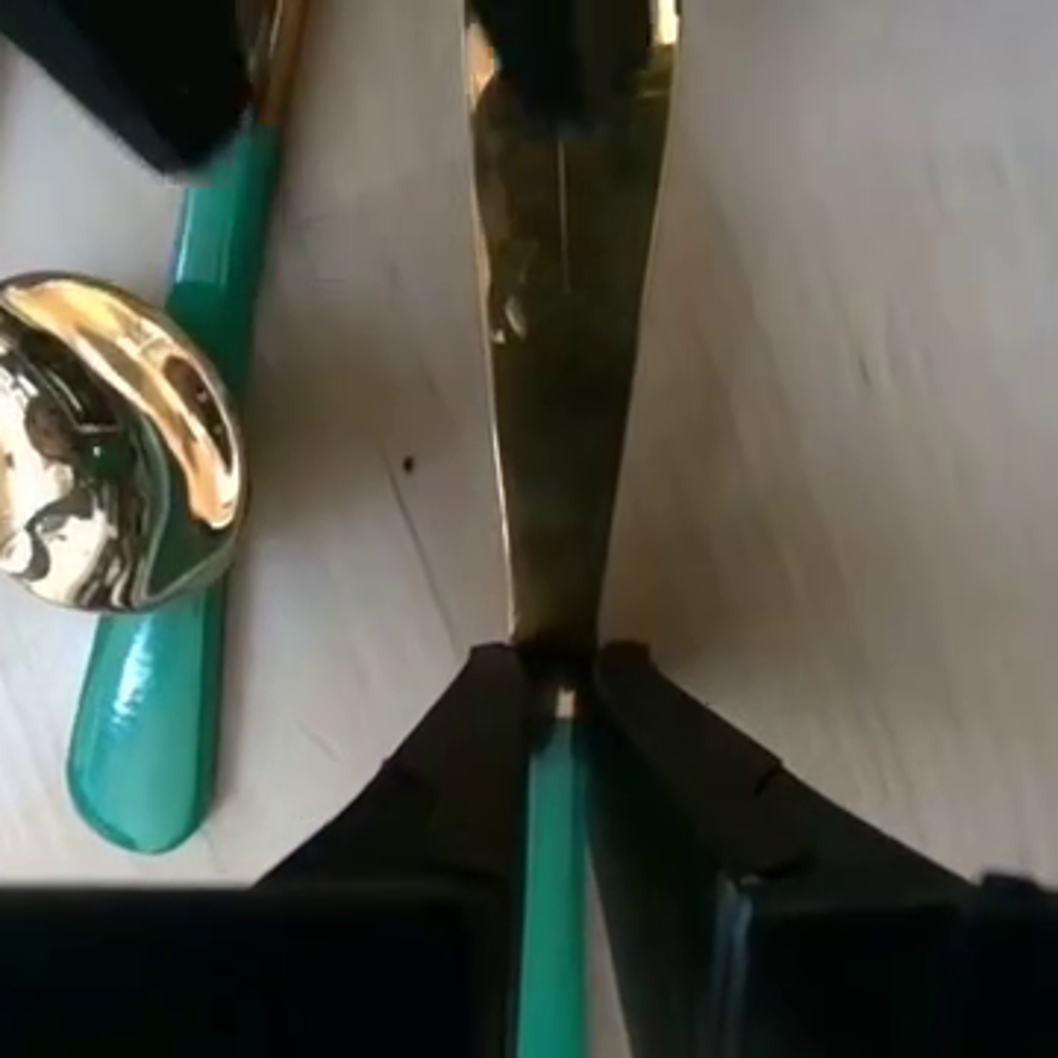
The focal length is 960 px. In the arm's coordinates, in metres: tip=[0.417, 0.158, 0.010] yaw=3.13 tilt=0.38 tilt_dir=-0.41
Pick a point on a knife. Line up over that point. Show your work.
Knife: at (559, 383)
Where the gripper would land: (580, 655)
Offset right in the picture ~ 0.000 m
Offset up in the picture ~ 0.034 m
Picture right, in the arm's axes = (cos(yaw), sin(yaw)) = (cos(3.13), sin(3.13)) = (-1.000, 0.012)
Picture up, in the arm's axes = (-sin(yaw), cos(yaw)) = (-0.012, -1.000)
Move = offset right * picture right + offset up * picture up = 0.000 * (-1.000, 0.012) + 0.034 * (-0.012, -1.000) = (0.000, -0.034) m
New position = tip + move = (0.417, 0.158) + (0.000, -0.034) = (0.417, 0.124) m
Distance to move = sqrt(0.000**2 + (-0.034)**2) = 0.034 m
Lined up before moving (within 0.02 m)? 0.034 >= 0.02, so no
